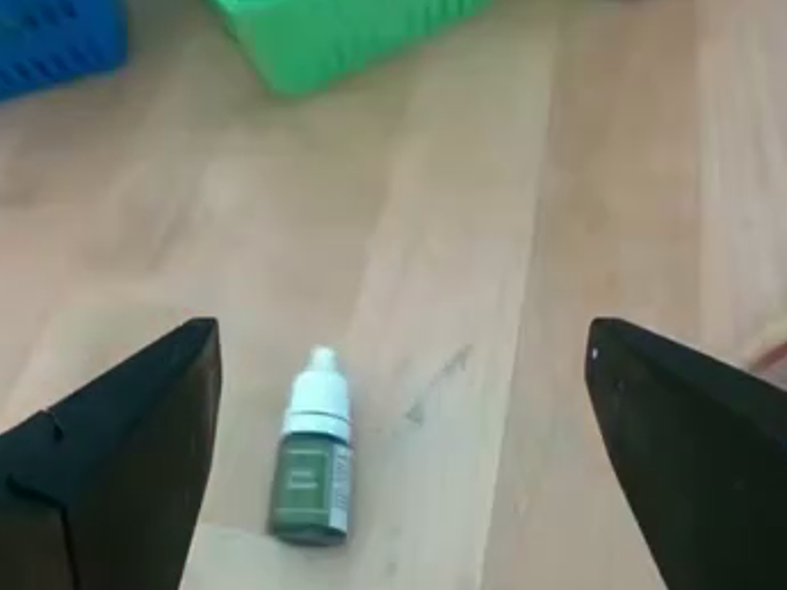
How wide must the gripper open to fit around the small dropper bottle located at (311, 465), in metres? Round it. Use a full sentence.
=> Width-wise, the small dropper bottle located at (311, 465) comes in at 0.02 m.
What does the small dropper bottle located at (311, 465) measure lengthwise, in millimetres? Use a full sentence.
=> The true length of the small dropper bottle located at (311, 465), not its pixel size, is 51 mm.
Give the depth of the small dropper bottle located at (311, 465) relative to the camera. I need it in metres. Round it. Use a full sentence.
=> In camera coordinates, the small dropper bottle located at (311, 465) has a depth of 0.18 m.
